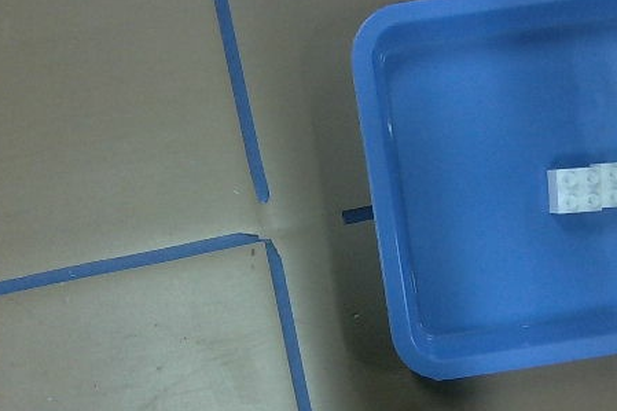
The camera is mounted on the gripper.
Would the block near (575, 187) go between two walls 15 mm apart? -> no
